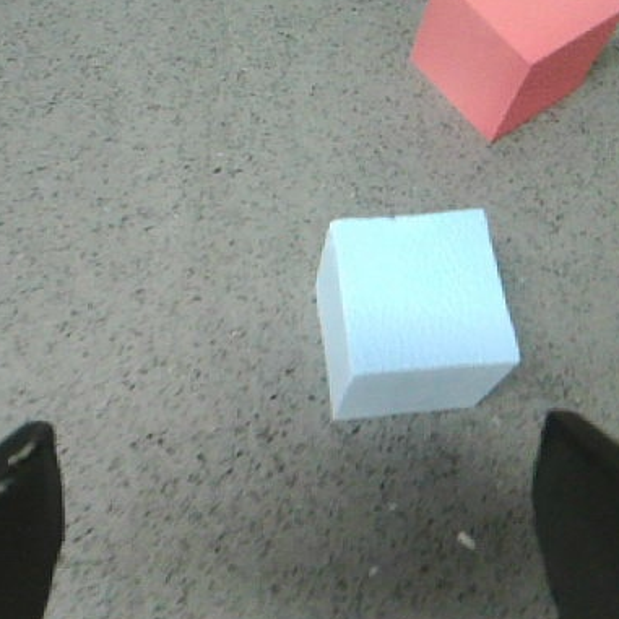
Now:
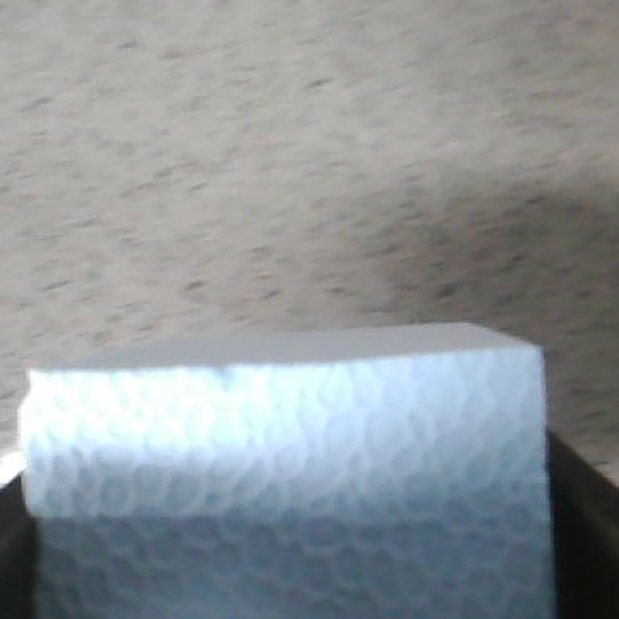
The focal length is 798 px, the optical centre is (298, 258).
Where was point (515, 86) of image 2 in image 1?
[360, 180]
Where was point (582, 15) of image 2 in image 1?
[397, 146]
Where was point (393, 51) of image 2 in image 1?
[286, 155]
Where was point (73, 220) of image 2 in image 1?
[57, 241]
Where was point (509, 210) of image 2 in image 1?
hidden
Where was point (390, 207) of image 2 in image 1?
[282, 244]
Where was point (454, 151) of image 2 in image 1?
[323, 214]
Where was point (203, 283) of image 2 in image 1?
[151, 286]
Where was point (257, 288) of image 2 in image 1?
[190, 290]
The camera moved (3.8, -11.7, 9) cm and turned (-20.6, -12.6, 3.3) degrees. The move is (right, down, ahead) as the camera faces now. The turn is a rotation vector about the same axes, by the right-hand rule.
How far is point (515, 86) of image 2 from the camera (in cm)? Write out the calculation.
Match in image 1: (360, 180)
Lens distortion: small
Corrected for the turn = (360, 180) rotated by (20.6, 12.6, -3.3) degrees = (548, -157)
Parallax in y = -157 - 86 = -243 px
Pixels from centre = -157 - 258 = -415 px
Depth = (focal length * move down - pixels from centre * move ahead) / parallax = (798 * (-11.7) - (-415) * 9) / (-243) = (-9336.6 - (-3735)) / (-243) = -5601.6 / (-243) = 23.1 cm
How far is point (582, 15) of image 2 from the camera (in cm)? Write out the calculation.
Match in image 1: (397, 146)
Lens distortion: small
Corrected for the turn = (397, 146) rotated by (20.6, 12.6, -3.3) degrees = (594, -208)
Parallax in y = -208 - 15 = -223 px
Pixels from centre = -208 - 258 = -466 px
Depth = (focal length * move down - pixels from centre * move ahead) / parallax = (798 * (-11.7) - (-466) * 9) / (-223) = (-9336.6 - (-4194)) / (-223) = -5142.6 / (-223) = 23.1 cm
